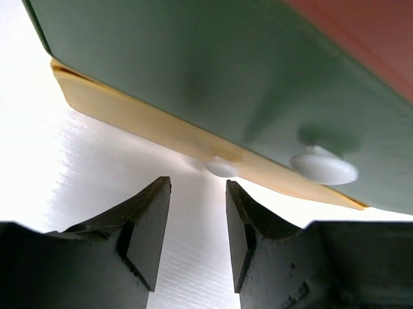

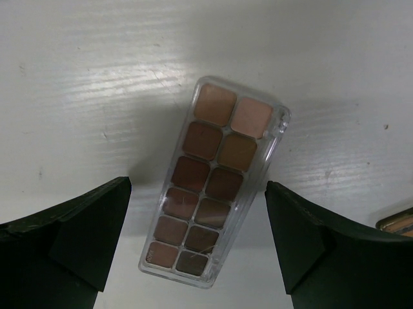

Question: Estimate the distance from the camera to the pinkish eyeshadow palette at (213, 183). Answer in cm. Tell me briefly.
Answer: Looks like 15.1 centimetres.

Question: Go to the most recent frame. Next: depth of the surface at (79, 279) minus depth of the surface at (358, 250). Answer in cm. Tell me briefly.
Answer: Around 3.2 centimetres deeper.

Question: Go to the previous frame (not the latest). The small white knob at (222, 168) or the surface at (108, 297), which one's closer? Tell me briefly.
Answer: The surface at (108, 297), I think.

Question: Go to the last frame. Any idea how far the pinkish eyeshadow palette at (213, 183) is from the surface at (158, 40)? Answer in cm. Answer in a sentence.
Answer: It comes to 8.3 centimetres.

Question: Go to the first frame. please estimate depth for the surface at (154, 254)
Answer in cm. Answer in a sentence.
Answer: It's 11.2 centimetres away.

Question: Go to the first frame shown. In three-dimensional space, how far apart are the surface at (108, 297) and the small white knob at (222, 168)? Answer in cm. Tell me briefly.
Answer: Approximately 9.6 centimetres.

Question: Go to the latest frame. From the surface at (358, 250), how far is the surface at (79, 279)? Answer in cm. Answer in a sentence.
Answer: I'd say 9.2 centimetres.

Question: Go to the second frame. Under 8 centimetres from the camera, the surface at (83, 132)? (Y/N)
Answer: N.

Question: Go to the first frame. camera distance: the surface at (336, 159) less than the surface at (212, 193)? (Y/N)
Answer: Y.

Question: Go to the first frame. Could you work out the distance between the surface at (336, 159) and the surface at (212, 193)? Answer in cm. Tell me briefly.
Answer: Close to 12.1 centimetres.

